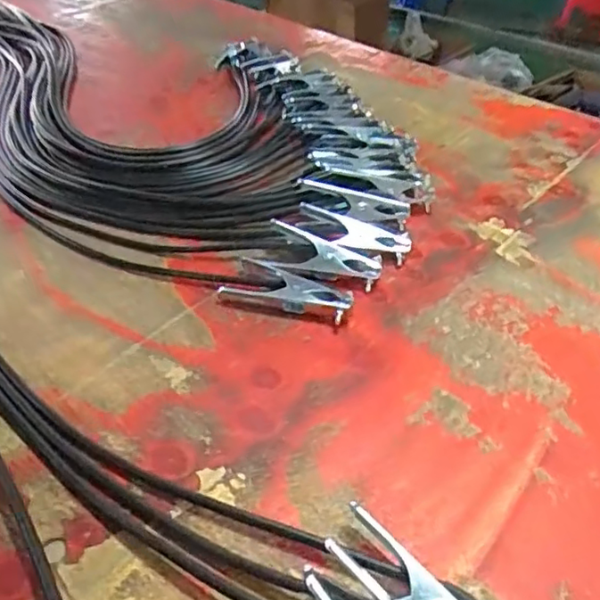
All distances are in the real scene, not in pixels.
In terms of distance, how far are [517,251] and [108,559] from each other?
1.796ft

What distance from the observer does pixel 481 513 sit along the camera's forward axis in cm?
47.6

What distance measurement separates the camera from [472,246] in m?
0.741

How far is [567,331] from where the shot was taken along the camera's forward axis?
62.9 centimetres

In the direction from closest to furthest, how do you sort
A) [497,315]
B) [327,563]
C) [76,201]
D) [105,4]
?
[327,563] < [497,315] < [76,201] < [105,4]

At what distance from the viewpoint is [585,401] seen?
1.834ft

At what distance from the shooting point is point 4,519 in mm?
464

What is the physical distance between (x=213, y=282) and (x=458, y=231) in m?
0.315

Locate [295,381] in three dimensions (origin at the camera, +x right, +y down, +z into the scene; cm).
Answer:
(-0.4, 7.6, 57.8)

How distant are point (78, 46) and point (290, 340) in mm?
912

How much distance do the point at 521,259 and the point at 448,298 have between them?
11.9 centimetres

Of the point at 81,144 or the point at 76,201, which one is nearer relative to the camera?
the point at 76,201

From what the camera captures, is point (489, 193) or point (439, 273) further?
point (489, 193)

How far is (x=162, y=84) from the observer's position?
1.094 metres

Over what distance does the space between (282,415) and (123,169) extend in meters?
0.456

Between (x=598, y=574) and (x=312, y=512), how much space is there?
0.678 ft

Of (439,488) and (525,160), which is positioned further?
(525,160)

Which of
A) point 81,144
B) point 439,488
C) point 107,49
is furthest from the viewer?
point 107,49

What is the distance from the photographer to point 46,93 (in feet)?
3.311

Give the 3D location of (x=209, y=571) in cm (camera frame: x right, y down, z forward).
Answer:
(-6.4, 19.2, 43.4)

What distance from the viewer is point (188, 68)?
1.126 meters

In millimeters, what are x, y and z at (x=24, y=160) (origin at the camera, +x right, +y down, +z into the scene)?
(-381, -194, 837)

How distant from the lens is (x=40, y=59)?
1.103m
